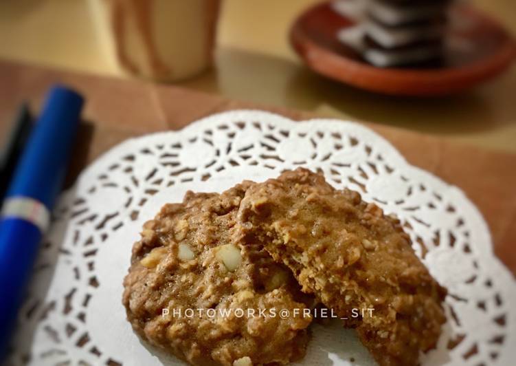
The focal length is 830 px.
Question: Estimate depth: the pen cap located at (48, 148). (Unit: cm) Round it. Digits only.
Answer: 27

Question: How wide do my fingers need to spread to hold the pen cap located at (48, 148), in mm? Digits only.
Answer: 14

